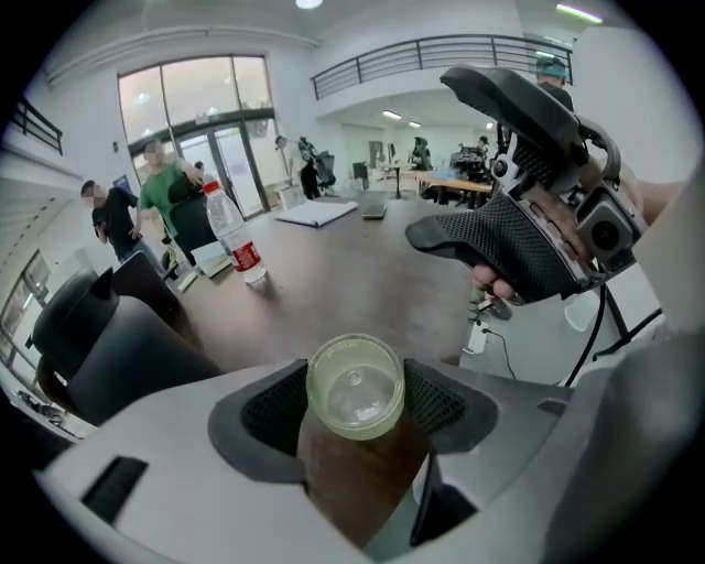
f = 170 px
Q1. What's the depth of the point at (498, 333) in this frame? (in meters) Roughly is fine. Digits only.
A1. 0.19

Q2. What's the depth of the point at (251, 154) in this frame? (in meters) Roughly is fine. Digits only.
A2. 3.03

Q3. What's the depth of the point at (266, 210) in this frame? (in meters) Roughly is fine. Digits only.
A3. 3.82

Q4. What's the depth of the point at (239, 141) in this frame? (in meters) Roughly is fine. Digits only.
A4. 2.71

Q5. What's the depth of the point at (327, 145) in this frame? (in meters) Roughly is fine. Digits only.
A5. 4.20

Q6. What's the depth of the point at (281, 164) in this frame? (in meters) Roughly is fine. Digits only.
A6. 3.66

